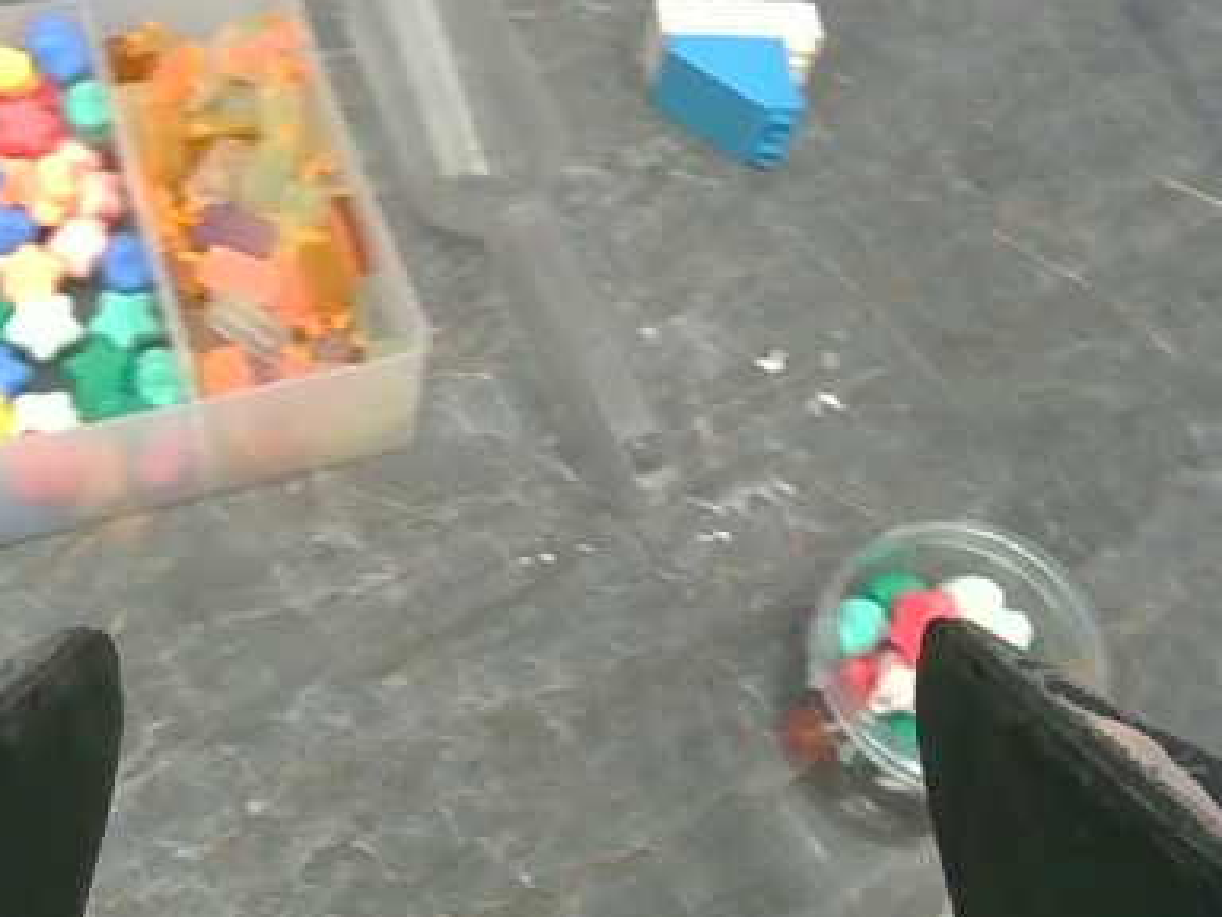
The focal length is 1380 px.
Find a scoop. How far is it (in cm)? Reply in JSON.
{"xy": [475, 132], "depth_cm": 51.9}
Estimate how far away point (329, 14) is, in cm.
55.7
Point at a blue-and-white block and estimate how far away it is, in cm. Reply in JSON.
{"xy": [720, 84], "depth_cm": 52.5}
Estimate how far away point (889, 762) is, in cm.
40.5
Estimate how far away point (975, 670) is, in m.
0.129
